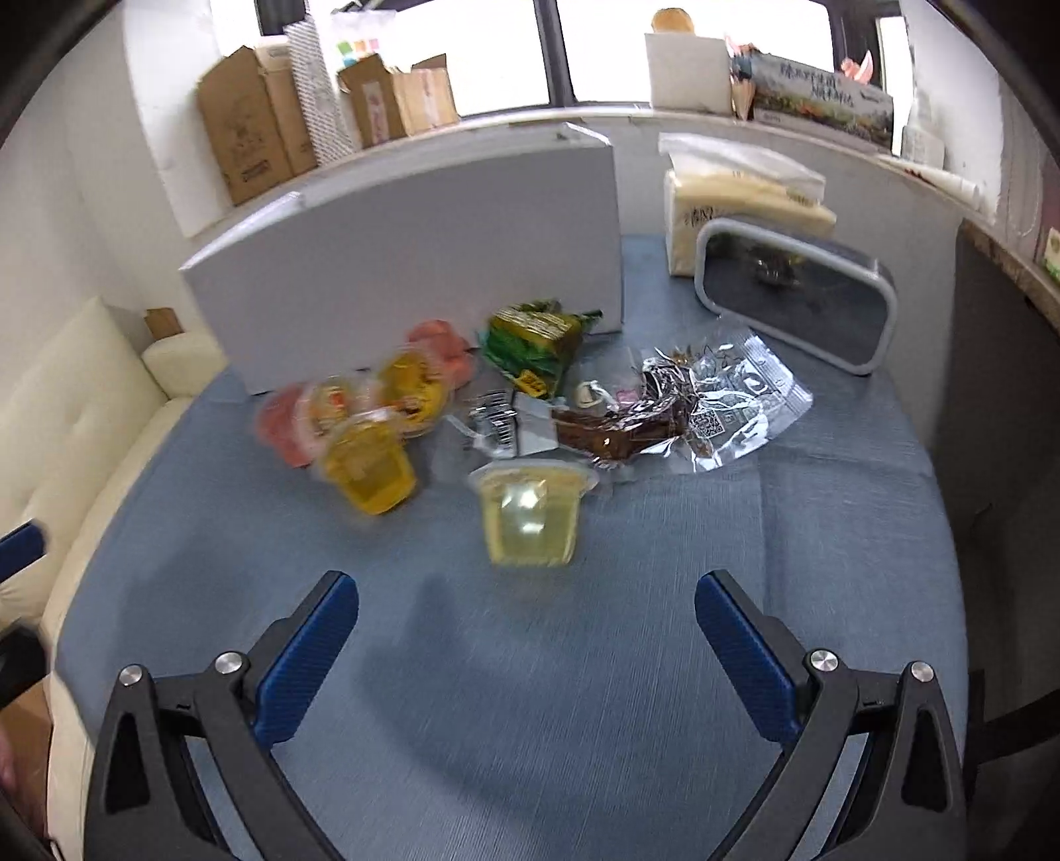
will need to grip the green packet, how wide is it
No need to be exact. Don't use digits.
Five centimetres
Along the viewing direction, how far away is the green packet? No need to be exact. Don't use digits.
Twenty centimetres
